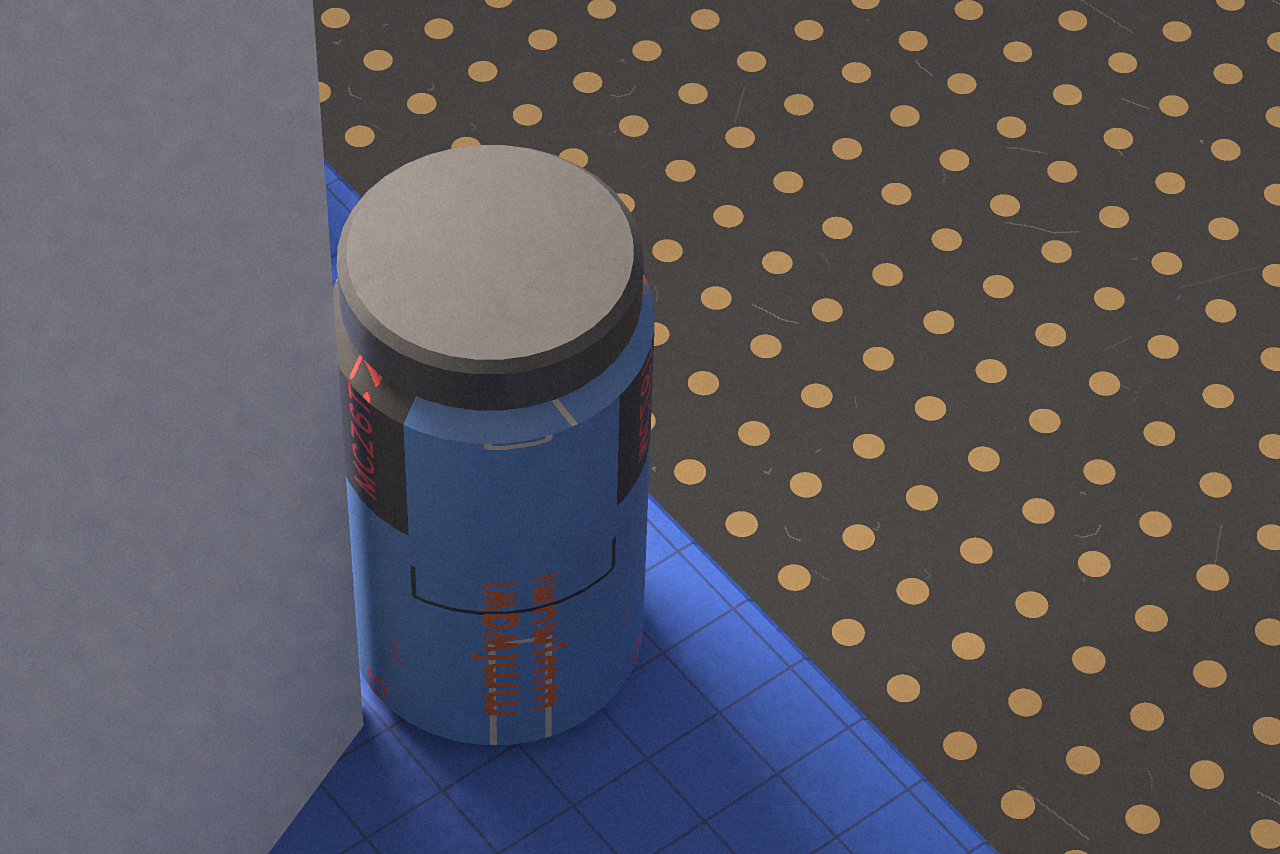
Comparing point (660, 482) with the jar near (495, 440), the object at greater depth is point (660, 482).
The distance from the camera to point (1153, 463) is 188 cm.
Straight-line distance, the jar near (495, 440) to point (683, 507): 117 cm.
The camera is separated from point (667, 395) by 191 cm.
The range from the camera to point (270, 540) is 69 cm.
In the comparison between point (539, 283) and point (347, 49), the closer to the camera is point (539, 283).
